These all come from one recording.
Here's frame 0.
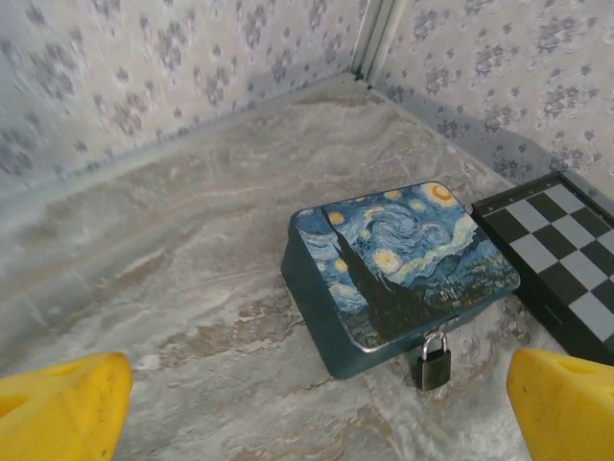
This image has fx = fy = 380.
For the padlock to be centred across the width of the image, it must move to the left.
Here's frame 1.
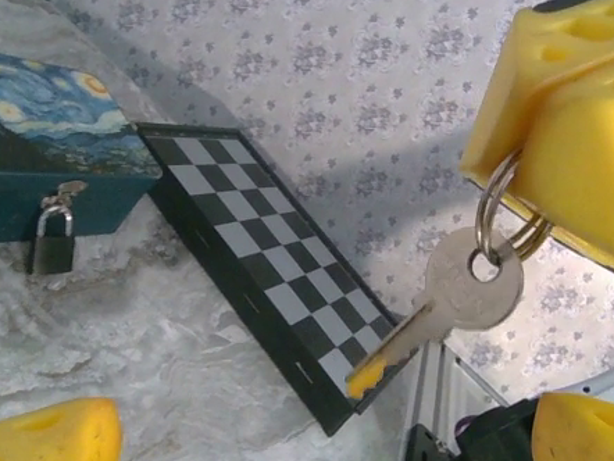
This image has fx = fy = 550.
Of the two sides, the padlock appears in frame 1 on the left.
